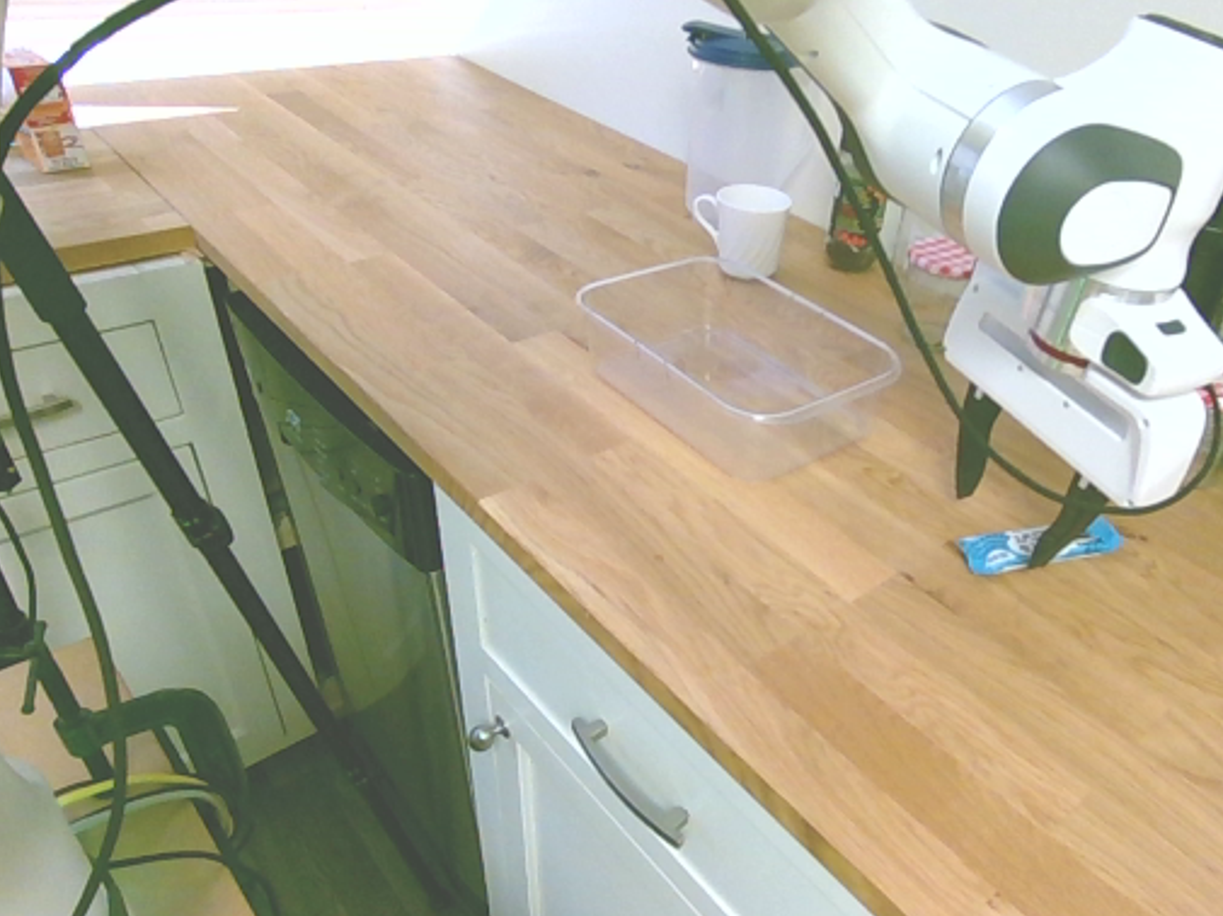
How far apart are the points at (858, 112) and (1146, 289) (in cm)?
19.2
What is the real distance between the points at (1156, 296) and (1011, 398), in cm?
12.6
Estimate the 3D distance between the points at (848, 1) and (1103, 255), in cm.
17.7
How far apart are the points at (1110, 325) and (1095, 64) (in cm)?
14.0
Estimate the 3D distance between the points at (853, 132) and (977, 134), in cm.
8.9
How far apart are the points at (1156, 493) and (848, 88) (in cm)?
29.4
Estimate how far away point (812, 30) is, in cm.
45.4
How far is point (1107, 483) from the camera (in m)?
0.584
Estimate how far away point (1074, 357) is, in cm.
58.1
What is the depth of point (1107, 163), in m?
0.442
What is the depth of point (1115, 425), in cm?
57.3
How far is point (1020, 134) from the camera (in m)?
0.450
